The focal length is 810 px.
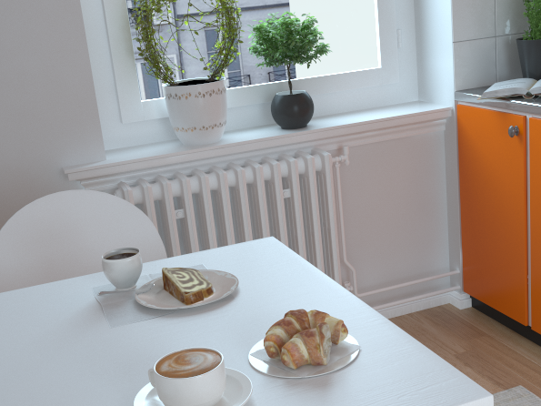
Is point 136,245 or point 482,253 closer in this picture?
point 136,245

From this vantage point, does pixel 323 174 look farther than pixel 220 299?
Yes

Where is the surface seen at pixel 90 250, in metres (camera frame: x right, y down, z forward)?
(-0.44, 0.12, 2.00)

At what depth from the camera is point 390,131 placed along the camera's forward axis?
118 inches

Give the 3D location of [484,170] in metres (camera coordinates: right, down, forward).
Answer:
(0.77, -0.12, 2.88)

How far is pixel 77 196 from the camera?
2002mm

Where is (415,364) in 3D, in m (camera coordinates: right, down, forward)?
(0.21, 0.23, 1.13)

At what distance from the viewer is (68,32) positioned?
8.39 feet

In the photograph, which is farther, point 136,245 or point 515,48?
point 515,48

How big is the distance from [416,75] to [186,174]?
1.06 meters

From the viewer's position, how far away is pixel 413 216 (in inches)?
123

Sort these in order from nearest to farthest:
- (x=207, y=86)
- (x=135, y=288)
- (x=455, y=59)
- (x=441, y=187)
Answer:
1. (x=135, y=288)
2. (x=207, y=86)
3. (x=455, y=59)
4. (x=441, y=187)

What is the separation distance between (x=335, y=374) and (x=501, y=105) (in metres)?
1.83

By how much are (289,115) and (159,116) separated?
0.46 metres

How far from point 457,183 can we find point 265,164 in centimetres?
79

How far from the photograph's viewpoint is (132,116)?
2837mm

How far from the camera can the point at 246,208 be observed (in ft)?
8.98

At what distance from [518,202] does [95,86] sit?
4.92 feet

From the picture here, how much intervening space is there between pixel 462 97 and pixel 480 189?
342 mm

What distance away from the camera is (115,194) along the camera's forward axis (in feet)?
8.63

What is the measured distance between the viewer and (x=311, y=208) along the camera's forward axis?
2830 mm

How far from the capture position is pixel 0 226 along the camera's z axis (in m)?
2.61

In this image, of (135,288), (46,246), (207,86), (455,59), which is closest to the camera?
(135,288)
